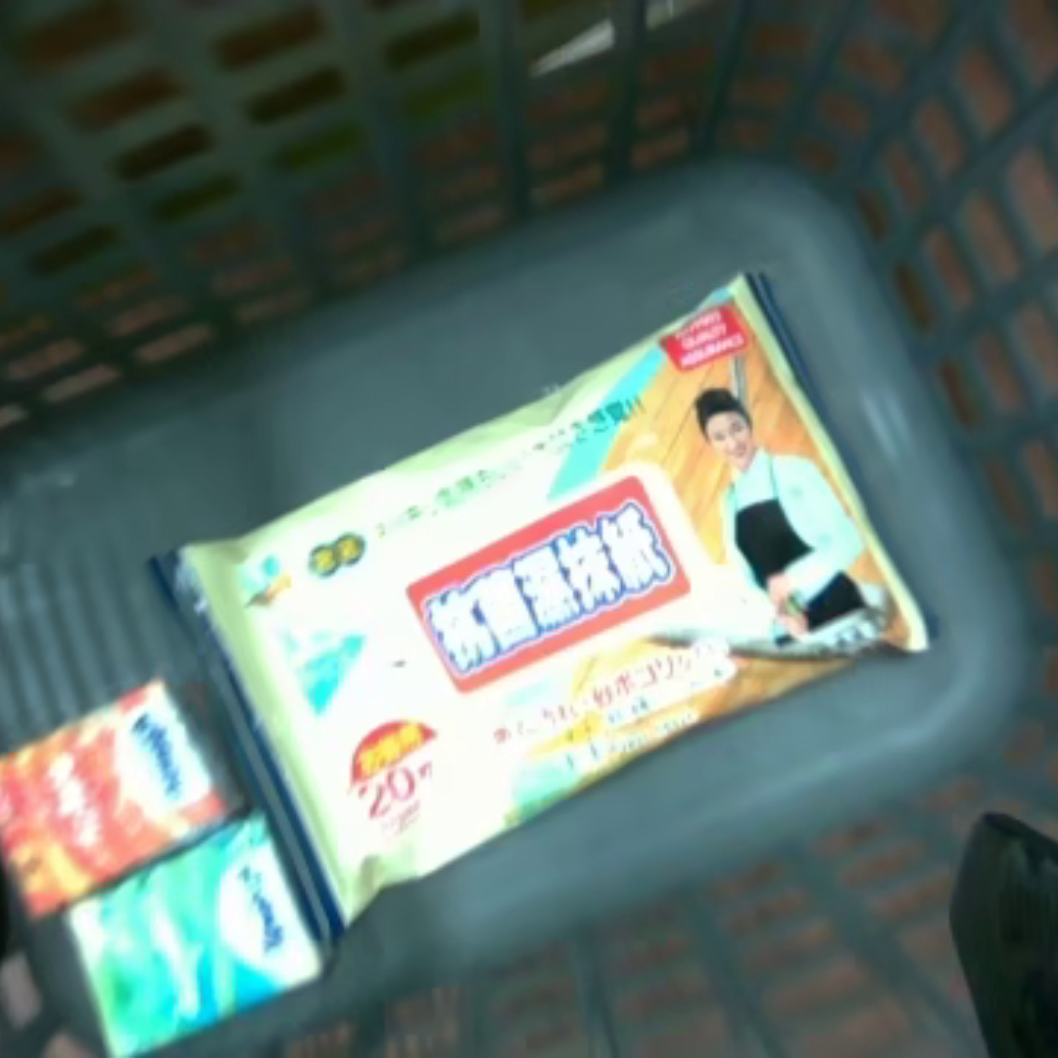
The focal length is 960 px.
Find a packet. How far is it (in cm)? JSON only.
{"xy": [104, 794], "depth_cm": 31.3}
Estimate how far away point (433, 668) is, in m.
0.31
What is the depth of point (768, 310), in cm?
33.0
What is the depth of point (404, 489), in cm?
31.8
